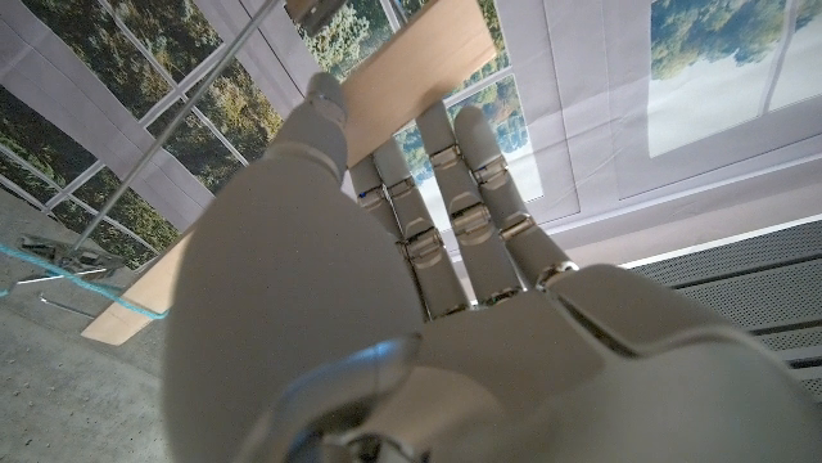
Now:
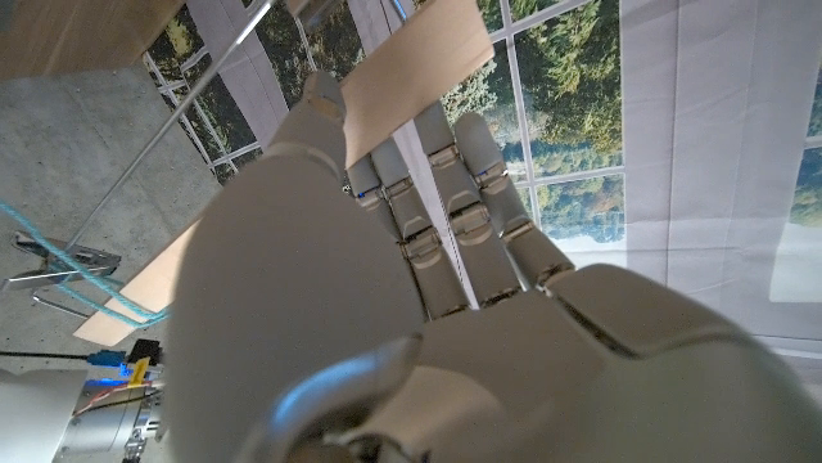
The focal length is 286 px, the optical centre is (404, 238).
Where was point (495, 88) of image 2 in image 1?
[362, 11]
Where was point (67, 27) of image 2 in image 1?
out of view
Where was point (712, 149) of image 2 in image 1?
[581, 25]
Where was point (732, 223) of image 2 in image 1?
[611, 95]
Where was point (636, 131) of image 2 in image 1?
[513, 25]
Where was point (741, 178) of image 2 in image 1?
[609, 47]
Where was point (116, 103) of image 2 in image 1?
out of view
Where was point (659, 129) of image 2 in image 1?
[532, 16]
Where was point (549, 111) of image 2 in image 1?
hidden
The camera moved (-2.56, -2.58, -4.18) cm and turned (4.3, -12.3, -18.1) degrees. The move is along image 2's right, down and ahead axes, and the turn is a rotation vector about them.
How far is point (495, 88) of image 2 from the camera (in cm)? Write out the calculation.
Match in image 1: (362, 11)
Lens distortion: small, but non-square pixels can throw off triangulation
Estimated depth ~ 41.4 cm
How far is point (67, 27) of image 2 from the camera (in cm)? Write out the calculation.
Match in image 1: out of view, so can't triangulate
Estimated depth ~ 51.7 cm
